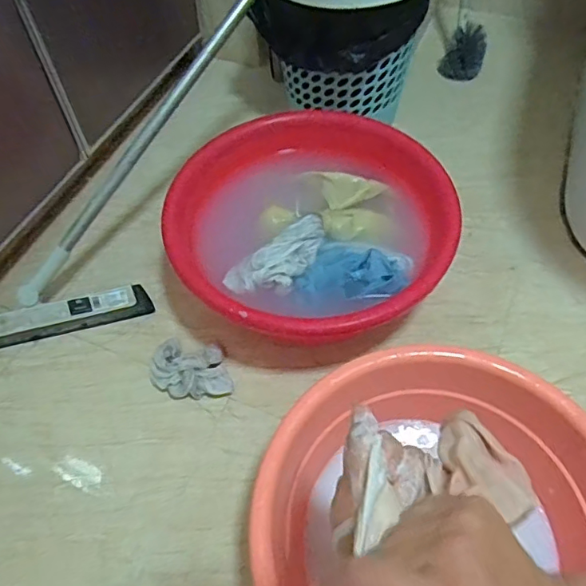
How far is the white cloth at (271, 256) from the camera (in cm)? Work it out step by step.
Edges: (228, 289), (321, 220)
Actual size ≈ 15.0 cm
Size in the image = sqrt((321 - 228)^2 + (289 - 220)^2) = 116 px
Focal length ≈ 530 px
Distance = focal length * actual size / size in the image = 530 * 15.0 / 116 = 68.5 cm
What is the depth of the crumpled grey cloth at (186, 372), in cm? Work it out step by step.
Edges: (150, 378), (231, 379)
Actual size ≈ 10.3 cm
Size in the image = sqrt((231 - 150)^2 + (379 - 378)^2) = 81 px
Distance = focal length * actual size / size in the image = 530 * 10.3 / 81 = 67.4 cm
